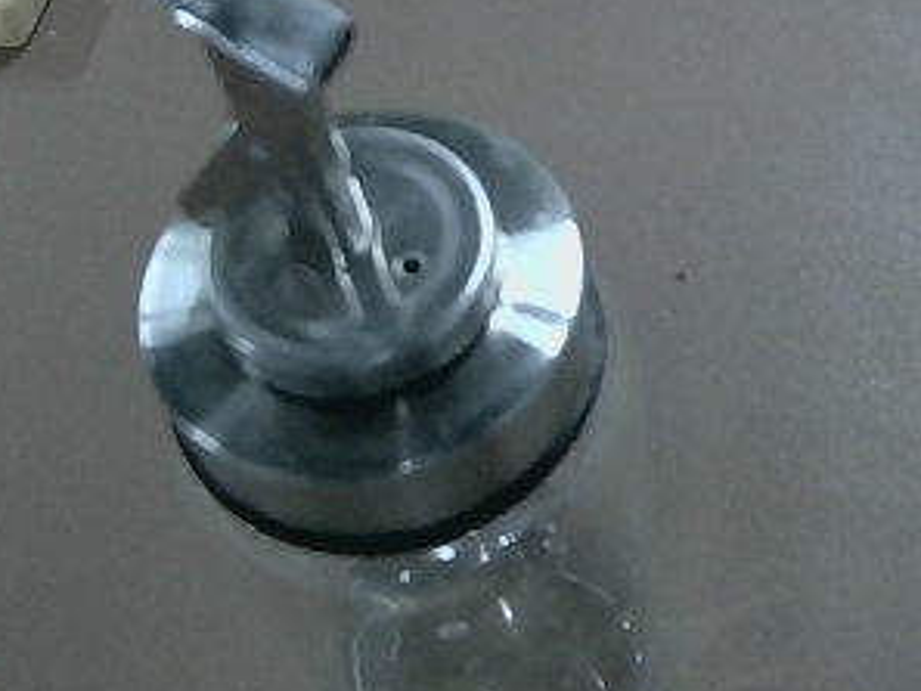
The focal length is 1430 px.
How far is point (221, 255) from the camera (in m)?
0.156
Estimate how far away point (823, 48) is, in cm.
39.0
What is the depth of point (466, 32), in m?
0.401
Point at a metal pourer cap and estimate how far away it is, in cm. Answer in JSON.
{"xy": [370, 320], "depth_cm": 15.2}
